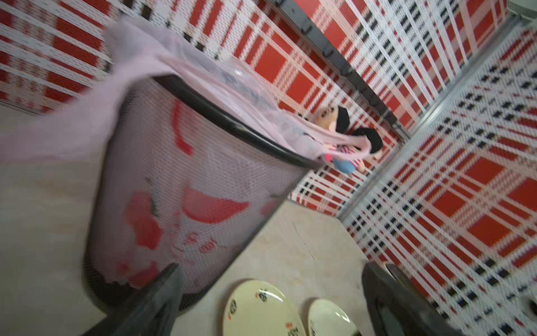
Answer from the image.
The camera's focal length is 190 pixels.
The end effector points straight at the white plate near (260,313) after shifting nineteen millimetres left and two hundred sixty millimetres down.
Along the tool axis, the white plate near (260,313) sits beyond the tool tip by one hundred sixteen millimetres.
